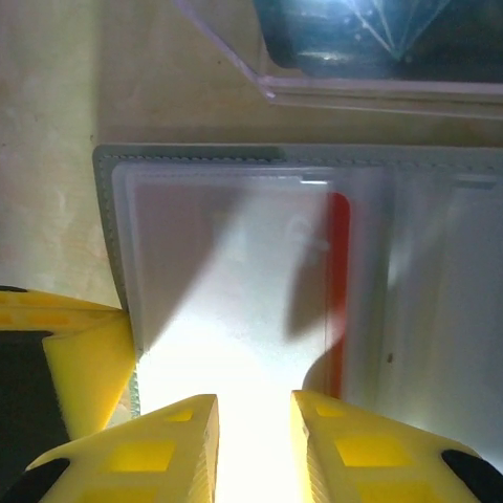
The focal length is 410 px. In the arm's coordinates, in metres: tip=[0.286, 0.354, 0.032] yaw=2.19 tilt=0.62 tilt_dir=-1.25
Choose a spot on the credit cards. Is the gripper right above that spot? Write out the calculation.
Credit cards: at (339, 284)
Going straight down, the gripper lands at: (272, 394)
Error right in the image ≈ 0.016 m
Error up in the image ≈ 0.031 m
Image right, in the arm's axes = (cos(yaw), sin(yaw)) = (cos(2.19), sin(2.19)) = (-0.580, 0.814)
Image up, in the arm's axes = (-sin(yaw), cos(yaw)) = (-0.814, -0.580)
Move = error right · image right + error up · image up = 0.016 · (-0.580, 0.814) + 0.031 · (-0.814, -0.580) = (-0.035, -0.005) m
Target = tip + move = (0.286, 0.354) + (-0.035, -0.005) = (0.251, 0.349) m
Distance to move = √((-0.035)² + (-0.005)²) = 0.035 m
Lined up (within 0.02 m)? 0.035 ≥ 0.02, so no
